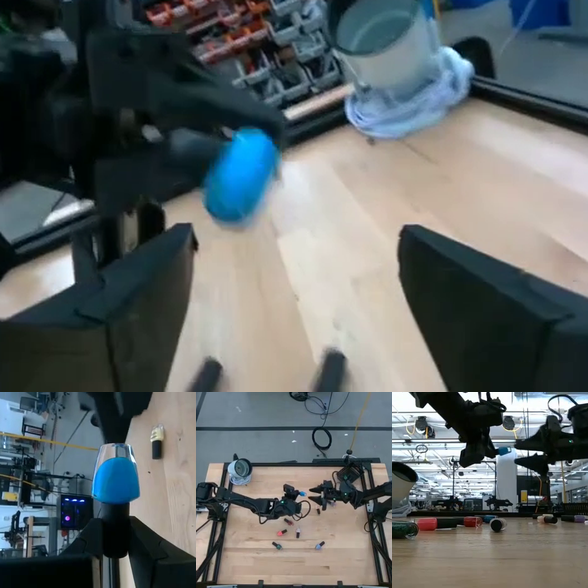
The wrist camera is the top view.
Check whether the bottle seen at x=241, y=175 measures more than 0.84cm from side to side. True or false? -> true
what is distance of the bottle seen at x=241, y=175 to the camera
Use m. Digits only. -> 0.126
